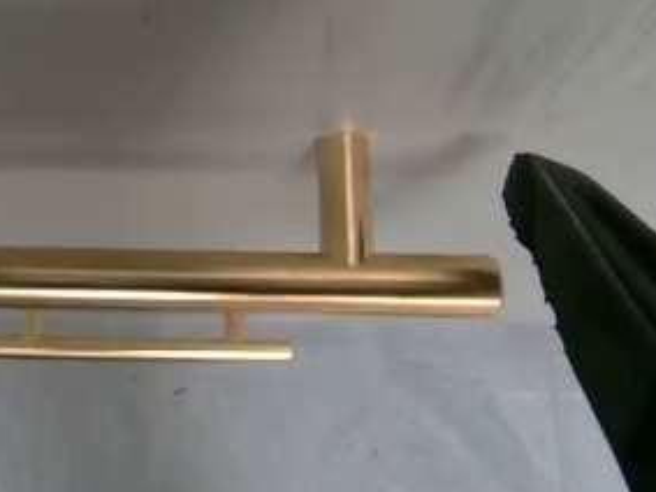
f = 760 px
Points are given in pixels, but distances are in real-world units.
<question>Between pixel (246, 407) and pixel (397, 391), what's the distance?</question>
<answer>0.102 meters.</answer>
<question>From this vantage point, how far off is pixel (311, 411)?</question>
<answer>0.524 meters.</answer>
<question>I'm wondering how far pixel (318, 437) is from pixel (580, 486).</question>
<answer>0.174 meters.</answer>
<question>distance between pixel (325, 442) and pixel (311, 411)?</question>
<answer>0.021 meters.</answer>
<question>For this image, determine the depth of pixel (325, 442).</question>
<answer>0.523 meters.</answer>
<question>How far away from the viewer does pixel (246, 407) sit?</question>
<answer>0.516 meters.</answer>
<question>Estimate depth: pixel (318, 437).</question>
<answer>0.523 meters.</answer>
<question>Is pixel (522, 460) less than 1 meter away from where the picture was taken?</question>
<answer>Yes.</answer>
